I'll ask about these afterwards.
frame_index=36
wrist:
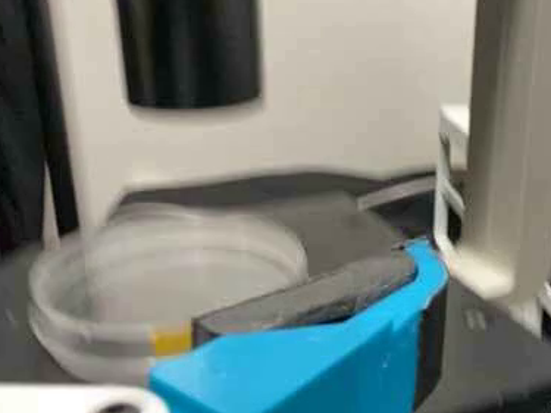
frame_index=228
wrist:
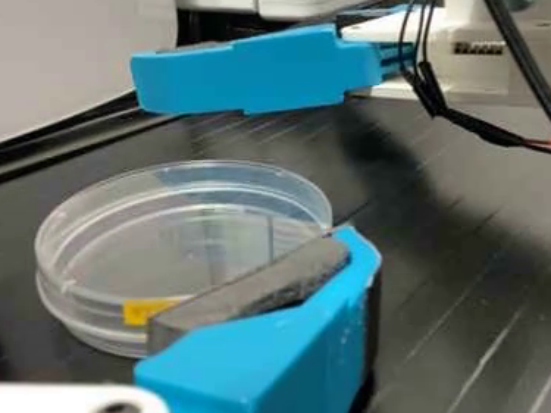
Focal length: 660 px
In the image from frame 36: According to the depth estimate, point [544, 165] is 0.250 m from the camera.
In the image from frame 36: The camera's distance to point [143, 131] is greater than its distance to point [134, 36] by 0.856 m.
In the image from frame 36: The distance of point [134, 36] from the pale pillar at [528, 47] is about 0.140 m.
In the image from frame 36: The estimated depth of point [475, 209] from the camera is 0.278 m.
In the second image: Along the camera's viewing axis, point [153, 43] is 0.459 m out.
